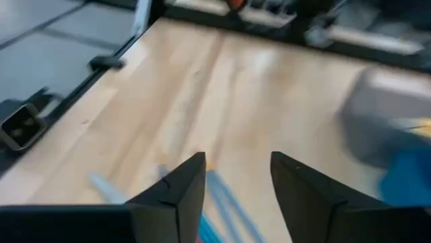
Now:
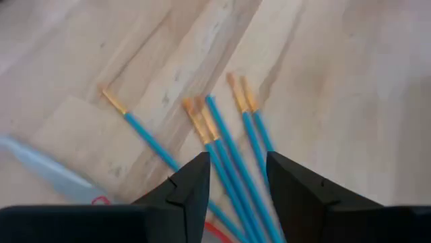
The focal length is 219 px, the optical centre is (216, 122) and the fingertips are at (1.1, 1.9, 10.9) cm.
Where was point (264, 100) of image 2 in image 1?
[217, 160]
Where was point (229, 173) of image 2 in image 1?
[204, 229]
